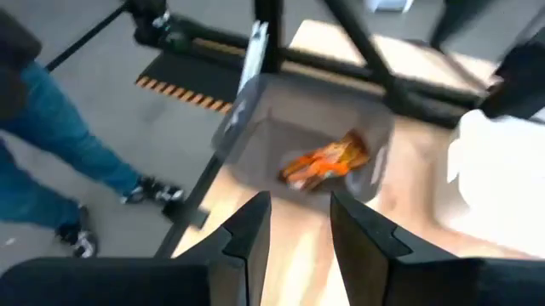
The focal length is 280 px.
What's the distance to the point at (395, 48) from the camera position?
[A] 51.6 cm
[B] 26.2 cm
A
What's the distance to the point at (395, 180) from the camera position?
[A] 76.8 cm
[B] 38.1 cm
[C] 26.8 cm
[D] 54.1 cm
B
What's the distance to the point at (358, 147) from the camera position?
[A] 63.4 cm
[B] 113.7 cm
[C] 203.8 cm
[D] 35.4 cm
D
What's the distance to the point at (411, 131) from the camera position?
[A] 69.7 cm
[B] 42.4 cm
B
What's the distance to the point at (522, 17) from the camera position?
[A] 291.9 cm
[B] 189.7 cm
B
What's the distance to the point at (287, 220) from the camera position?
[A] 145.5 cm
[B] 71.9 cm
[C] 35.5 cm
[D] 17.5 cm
C
